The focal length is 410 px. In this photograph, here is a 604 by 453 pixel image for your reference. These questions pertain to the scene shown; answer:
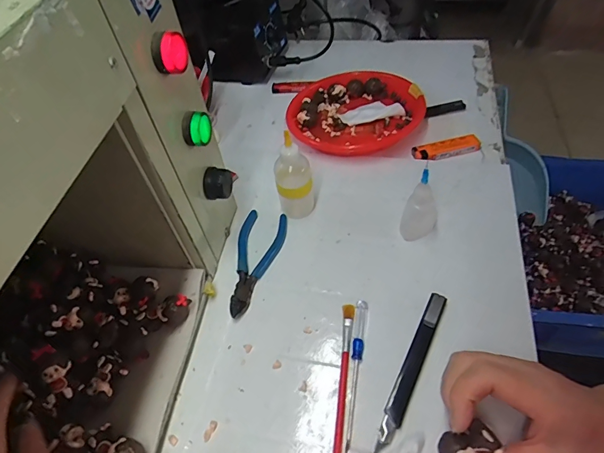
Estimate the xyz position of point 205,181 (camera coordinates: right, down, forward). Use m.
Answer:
(-0.090, -0.042, 0.385)

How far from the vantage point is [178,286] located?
387 millimetres

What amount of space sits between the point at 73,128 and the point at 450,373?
28.2 cm

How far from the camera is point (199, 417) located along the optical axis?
0.339m

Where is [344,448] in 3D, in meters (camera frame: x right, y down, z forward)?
(0.033, 0.169, 0.313)

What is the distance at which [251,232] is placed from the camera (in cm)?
45.5

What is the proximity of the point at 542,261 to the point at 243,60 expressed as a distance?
64.9 centimetres

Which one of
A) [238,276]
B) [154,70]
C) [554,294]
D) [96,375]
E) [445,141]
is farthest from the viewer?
[554,294]

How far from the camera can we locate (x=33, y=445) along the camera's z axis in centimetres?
27.3

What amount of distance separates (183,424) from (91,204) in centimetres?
19.4

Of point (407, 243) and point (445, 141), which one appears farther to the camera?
point (445, 141)

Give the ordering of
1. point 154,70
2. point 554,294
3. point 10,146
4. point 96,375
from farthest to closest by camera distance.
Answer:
point 554,294 > point 96,375 > point 154,70 > point 10,146

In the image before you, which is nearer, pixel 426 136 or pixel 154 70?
pixel 154 70

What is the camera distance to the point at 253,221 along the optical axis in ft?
1.524

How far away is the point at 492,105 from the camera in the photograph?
543mm

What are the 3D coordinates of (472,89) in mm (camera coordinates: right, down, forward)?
(236, -189, 568)

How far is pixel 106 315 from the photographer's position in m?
0.368

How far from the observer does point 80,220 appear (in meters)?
0.355

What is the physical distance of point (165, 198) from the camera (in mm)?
325

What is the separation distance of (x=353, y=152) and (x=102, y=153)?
298 mm

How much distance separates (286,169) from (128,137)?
0.173 meters

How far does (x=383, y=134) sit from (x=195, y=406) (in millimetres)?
376

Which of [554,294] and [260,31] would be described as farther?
[554,294]
